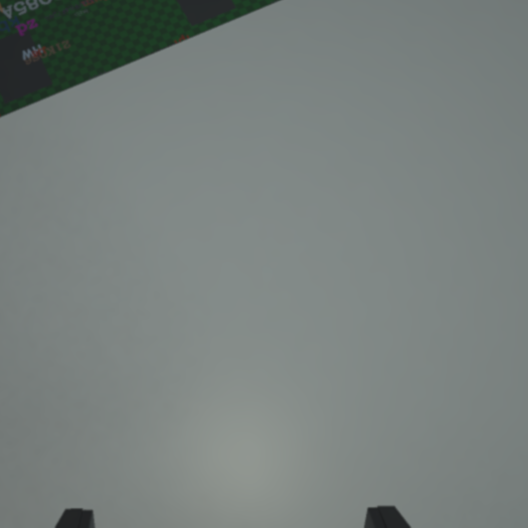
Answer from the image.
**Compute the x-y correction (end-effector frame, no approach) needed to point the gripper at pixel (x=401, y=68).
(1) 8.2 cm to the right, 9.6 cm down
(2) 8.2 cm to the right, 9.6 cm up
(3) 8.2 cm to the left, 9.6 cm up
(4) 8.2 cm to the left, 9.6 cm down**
2

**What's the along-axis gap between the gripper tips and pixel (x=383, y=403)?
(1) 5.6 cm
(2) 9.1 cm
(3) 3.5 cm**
1

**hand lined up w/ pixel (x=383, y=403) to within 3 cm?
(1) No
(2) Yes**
1

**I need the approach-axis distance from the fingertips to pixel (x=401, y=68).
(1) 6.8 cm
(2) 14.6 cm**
2

